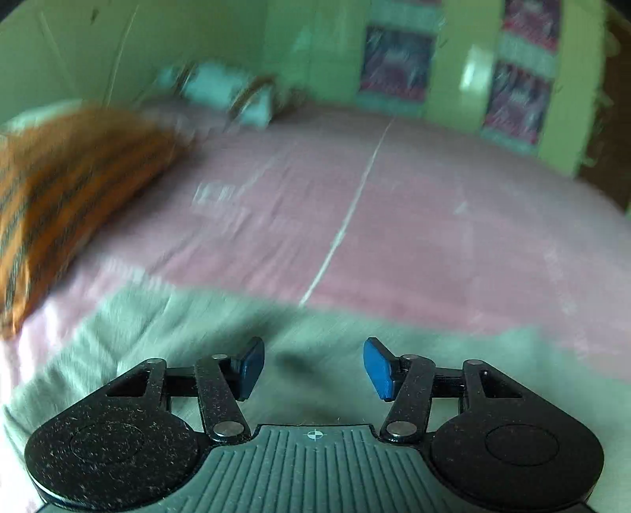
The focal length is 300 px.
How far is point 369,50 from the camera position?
1.35 meters

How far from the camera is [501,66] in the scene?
1.16 meters

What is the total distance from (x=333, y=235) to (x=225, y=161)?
255 mm

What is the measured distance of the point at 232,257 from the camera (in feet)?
0.87

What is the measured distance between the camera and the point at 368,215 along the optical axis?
345 millimetres

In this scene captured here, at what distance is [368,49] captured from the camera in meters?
1.34

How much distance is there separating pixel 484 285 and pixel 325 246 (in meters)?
0.17

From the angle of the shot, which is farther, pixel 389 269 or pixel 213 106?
pixel 213 106

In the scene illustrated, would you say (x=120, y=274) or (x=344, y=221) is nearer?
(x=120, y=274)

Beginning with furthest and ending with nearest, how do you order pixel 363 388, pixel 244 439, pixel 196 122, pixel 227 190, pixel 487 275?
pixel 196 122, pixel 227 190, pixel 487 275, pixel 363 388, pixel 244 439

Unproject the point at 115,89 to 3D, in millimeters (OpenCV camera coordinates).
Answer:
(-637, -582, 643)

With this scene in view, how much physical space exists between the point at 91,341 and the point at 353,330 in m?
0.18

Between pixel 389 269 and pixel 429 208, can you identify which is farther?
pixel 429 208

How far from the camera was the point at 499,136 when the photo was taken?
56.52 inches

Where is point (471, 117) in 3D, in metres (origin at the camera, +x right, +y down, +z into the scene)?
(0.939, -0.935, 1.425)

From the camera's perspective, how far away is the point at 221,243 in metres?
0.28

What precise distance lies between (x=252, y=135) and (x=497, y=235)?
1.620ft

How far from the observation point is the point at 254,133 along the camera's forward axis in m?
0.57

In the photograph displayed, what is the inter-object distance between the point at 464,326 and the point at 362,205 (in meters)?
0.20

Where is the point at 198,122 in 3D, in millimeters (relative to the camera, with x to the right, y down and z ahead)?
(-271, -346, 586)

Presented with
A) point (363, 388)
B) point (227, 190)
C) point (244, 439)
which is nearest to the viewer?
point (244, 439)

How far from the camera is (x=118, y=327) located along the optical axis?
6.57 inches

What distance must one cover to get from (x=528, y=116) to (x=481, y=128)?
0.35 m
